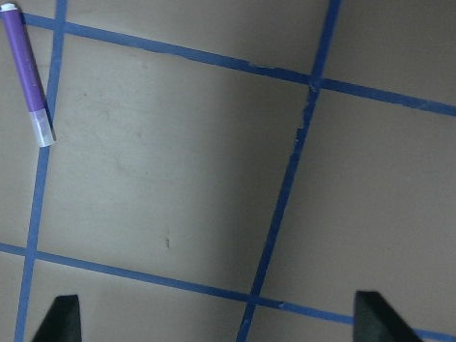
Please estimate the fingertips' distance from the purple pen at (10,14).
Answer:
About 13.4 inches from the purple pen.
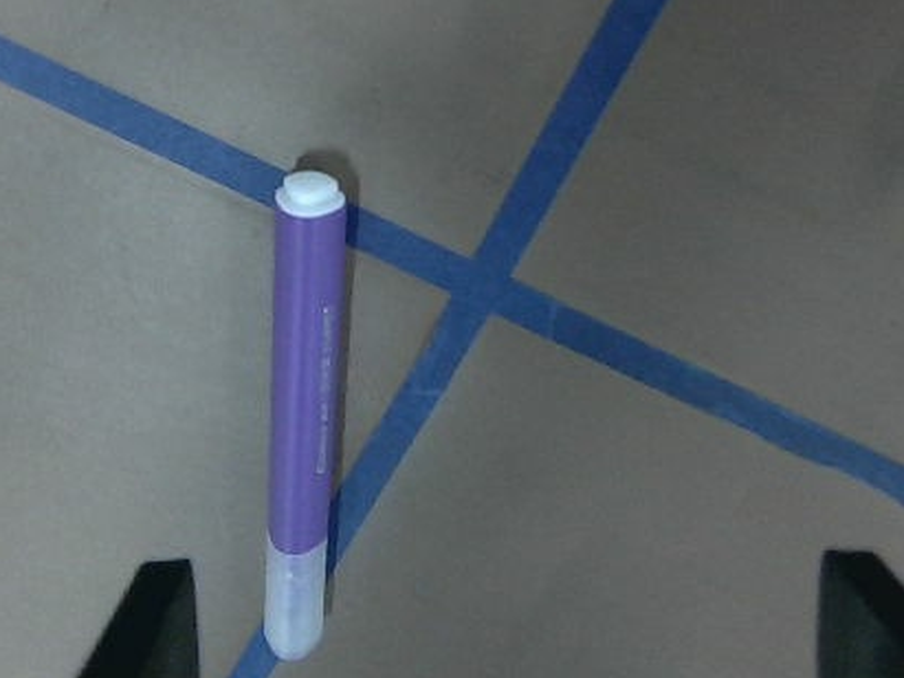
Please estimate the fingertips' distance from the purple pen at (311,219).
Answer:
About 3.5 inches from the purple pen.
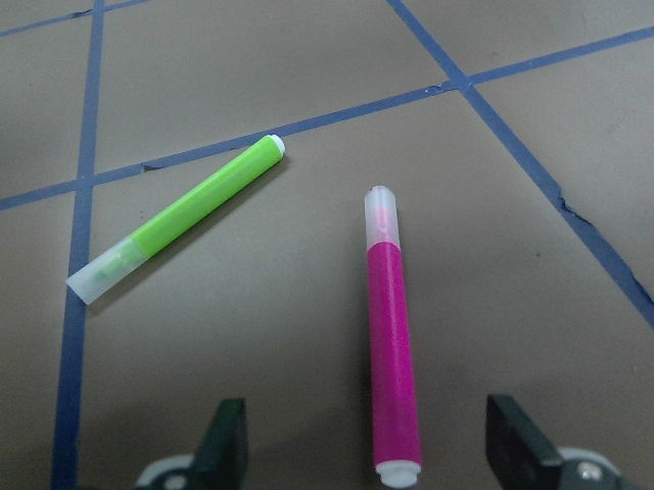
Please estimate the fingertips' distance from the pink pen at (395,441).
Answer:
About 0.6 inches from the pink pen.
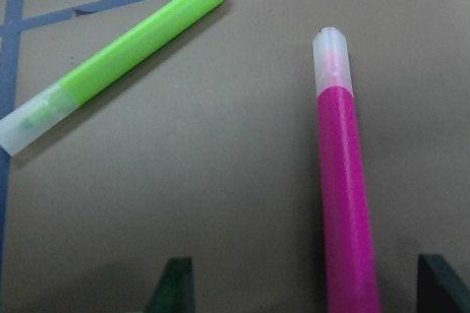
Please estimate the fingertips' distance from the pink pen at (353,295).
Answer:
About 0.8 inches from the pink pen.
